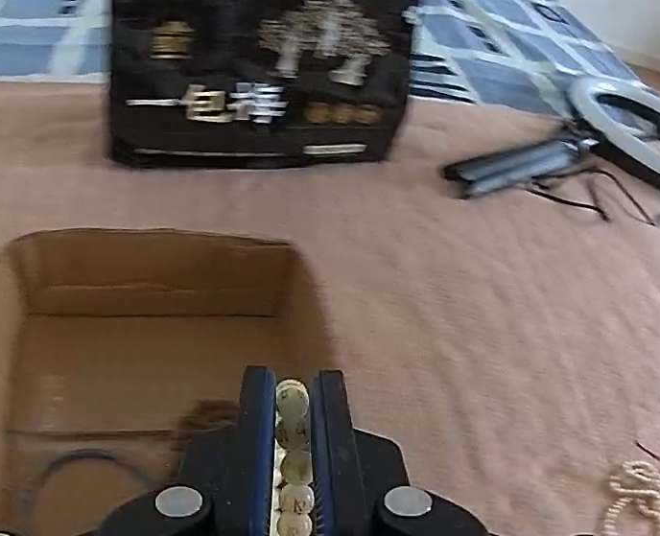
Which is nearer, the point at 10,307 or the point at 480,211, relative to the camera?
the point at 10,307

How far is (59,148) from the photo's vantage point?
41.6cm

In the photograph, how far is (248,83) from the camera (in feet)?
1.32

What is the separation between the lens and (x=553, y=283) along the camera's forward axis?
16.80 inches

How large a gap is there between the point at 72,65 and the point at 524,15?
29.71 inches

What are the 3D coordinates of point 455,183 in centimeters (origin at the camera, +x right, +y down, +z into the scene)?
(10.6, -7.0, 48.9)

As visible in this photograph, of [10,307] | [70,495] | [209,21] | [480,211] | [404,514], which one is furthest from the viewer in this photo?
[480,211]

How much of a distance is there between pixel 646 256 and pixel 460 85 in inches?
11.57

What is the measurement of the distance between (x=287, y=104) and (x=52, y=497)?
0.31m

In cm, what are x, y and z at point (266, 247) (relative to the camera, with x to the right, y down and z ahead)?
(-3.3, -1.1, 30.7)

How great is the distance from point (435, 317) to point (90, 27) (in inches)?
20.03

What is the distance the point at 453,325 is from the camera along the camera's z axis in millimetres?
378

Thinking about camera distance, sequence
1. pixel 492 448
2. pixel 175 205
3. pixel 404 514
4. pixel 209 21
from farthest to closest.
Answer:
1. pixel 175 205
2. pixel 209 21
3. pixel 492 448
4. pixel 404 514

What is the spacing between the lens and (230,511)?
3.11 inches

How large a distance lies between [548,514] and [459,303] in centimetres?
15.5

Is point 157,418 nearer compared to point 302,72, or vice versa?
point 157,418

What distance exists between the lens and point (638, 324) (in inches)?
16.30

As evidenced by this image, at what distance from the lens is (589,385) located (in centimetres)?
36.4

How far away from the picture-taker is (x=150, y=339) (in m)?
0.32

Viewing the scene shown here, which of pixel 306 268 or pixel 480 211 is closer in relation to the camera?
pixel 306 268

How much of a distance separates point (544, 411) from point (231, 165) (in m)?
0.28

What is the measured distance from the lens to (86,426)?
27.1 cm

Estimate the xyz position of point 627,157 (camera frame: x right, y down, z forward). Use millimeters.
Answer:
(320, -113, 568)
